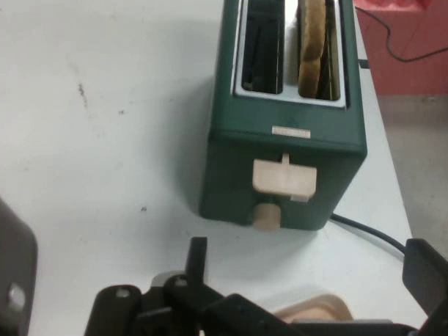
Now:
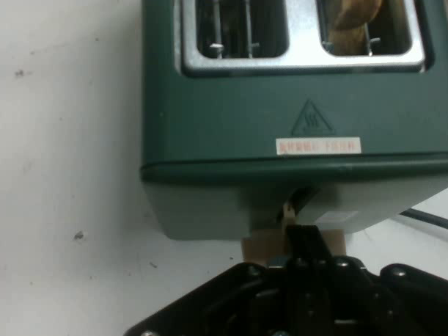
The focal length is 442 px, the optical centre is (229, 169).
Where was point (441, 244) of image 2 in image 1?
[375, 249]
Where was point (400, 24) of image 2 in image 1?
[337, 90]
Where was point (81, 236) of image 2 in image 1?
[145, 210]
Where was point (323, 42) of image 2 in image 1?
[299, 92]
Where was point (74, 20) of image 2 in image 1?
[159, 88]
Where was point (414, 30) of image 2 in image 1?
[342, 92]
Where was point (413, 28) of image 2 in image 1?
[341, 91]
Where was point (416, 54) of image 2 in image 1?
[342, 102]
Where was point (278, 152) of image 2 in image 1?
[272, 132]
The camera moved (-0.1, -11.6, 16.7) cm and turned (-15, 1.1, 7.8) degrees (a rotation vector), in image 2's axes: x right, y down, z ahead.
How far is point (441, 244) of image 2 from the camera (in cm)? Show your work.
Same point in image 1: (375, 249)
Lens distortion: small
With the camera's turn undone = (375, 249) rotated by (15, -1.1, -7.8) degrees = (366, 113)
Parallax in y = 113 − 244 = -131 px
Pixels from centre = 113 − 169 = -56 px
Depth = (focal length × move down − pixels from centre × move ahead) / parallax = (442 × (-11.6) − (-56) × 16.7) / (-131) = (-5127.2 − (-935.2)) / (-131) = -4192 / (-131) = 32.0 cm
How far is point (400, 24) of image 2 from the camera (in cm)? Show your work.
Same point in image 1: (337, 90)
Lens distortion: small
With the camera's turn undone = (337, 90) rotated by (15, -1.1, -7.8) degrees = (316, -53)
Parallax in x = 316 − 400 = -84 px
Pixels from centre = 316 − 229 = 87 px
Depth = (focal length × move right − pixels from centre × move ahead) / parallax = (442 × (-0.1) − 87 × 16.7) / (-84) = (-44.2 − 1452.9) / (-84) = -1497.1 / (-84) = 17.8 cm
